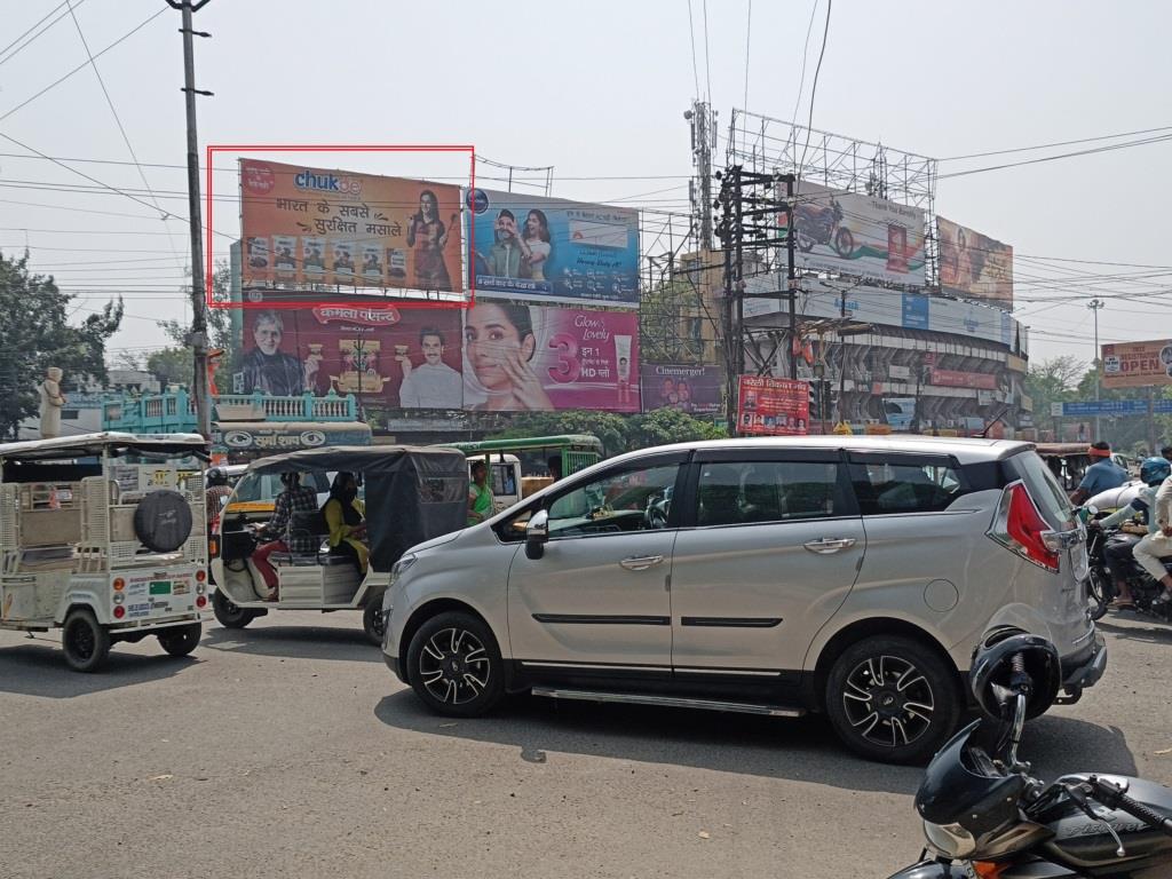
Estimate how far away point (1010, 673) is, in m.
2.615
